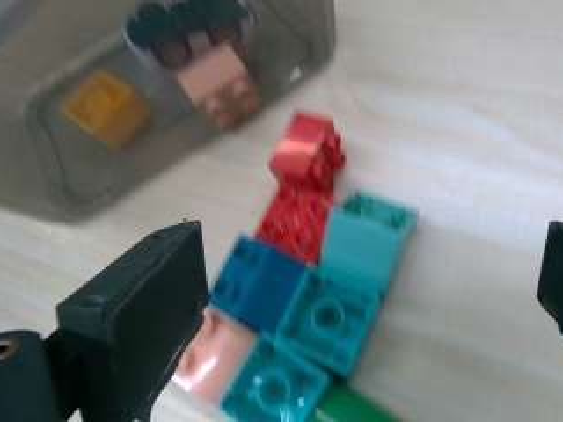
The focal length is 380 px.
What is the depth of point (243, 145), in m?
0.217
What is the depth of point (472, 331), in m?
0.160
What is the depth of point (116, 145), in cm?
21.8
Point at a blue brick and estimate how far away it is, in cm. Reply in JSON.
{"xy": [257, 280], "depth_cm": 15.4}
